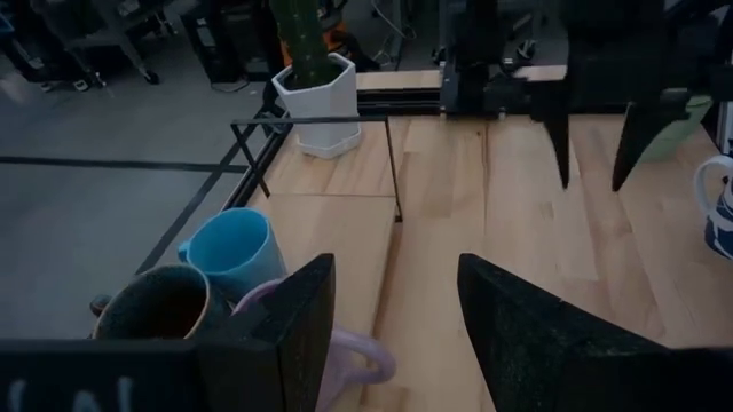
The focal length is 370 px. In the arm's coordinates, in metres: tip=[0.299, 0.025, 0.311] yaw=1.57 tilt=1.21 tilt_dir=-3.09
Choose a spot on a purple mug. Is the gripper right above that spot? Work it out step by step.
Purple mug: pixel (345, 373)
Spot straight below the gripper: below the picture
Error right in the picture ≈ -0.067 m
Error up in the picture ≈ 0.086 m
Picture right, in the arm's axes = (cos(yaw), sin(yaw)) = (cos(1.57), sin(1.57)) = (0.001, 1.000)
Picture up, in the arm's axes = (-sin(yaw), cos(yaw)) = (-1.000, 0.001)
Move = error right × picture right + error up × picture up = -0.067 × (0.001, 1.000) + 0.086 × (-1.000, 0.001) = (-0.086, -0.067) m
Target = tip + move = (0.299, 0.025) + (-0.086, -0.067) = (0.213, -0.042) m
Distance to move = √((-0.086)² + (-0.067)²) = 0.109 m
Lined up (within 0.02 m)? 0.109 ≥ 0.02, so no
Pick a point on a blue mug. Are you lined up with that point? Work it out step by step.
Blue mug: pixel (233, 251)
Spot straight below the gripper: below the picture
Error right in the picture ≈ -0.196 m
Error up in the picture ≈ 0.217 m
Picture right, in the arm's axes = (cos(yaw), sin(yaw)) = (cos(1.57), sin(1.57)) = (0.001, 1.000)
Picture up, in the arm's axes = (-sin(yaw), cos(yaw)) = (-1.000, 0.001)
Move = error right × picture right + error up × picture up = -0.196 × (0.001, 1.000) + 0.217 × (-1.000, 0.001) = (-0.217, -0.196) m
Target = tip + move = (0.299, 0.025) + (-0.217, -0.196) = (0.082, -0.171) m
Distance to move = √((-0.217)² + (-0.196)²) = 0.292 m
Lined up (within 0.02 m)? 0.292 ≥ 0.02, so no
